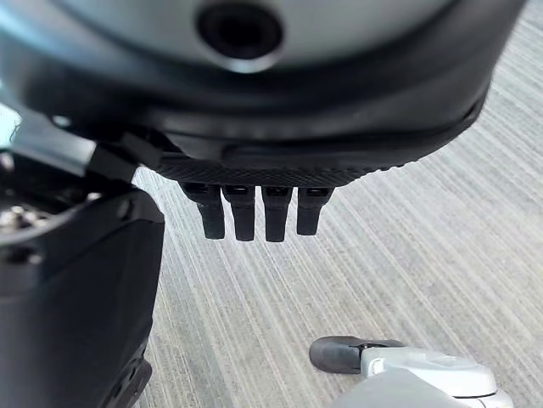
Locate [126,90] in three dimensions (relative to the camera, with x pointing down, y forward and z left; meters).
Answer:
(-0.023, 0.048, 0.027)

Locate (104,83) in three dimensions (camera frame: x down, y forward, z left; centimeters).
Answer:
(-2.4, 4.7, 3.0)

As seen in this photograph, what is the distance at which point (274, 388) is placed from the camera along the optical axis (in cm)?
51.4

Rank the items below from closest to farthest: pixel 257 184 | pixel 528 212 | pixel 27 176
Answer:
pixel 27 176, pixel 257 184, pixel 528 212

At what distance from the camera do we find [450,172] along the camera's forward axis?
1.822ft

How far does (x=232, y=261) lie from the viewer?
0.627 m

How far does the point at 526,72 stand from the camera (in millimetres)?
583

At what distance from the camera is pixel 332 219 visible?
58.9 centimetres

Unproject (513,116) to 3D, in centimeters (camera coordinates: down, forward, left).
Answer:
(-21.2, 55.8, -53.5)

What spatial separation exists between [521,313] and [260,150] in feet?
2.045

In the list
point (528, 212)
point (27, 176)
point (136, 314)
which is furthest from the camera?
point (528, 212)

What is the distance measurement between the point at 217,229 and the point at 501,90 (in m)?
0.758

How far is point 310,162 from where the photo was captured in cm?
7.2

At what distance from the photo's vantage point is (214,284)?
2.032 feet

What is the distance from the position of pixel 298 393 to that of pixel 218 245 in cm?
36.2

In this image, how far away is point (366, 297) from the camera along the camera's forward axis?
0.519m

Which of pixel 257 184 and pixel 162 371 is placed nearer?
pixel 257 184

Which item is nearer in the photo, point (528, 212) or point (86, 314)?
point (86, 314)

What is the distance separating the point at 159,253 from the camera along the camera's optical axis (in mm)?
76

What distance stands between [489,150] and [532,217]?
6.28 inches

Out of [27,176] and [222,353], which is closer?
[27,176]

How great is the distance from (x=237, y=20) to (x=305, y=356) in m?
0.578

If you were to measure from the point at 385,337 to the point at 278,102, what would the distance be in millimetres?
553
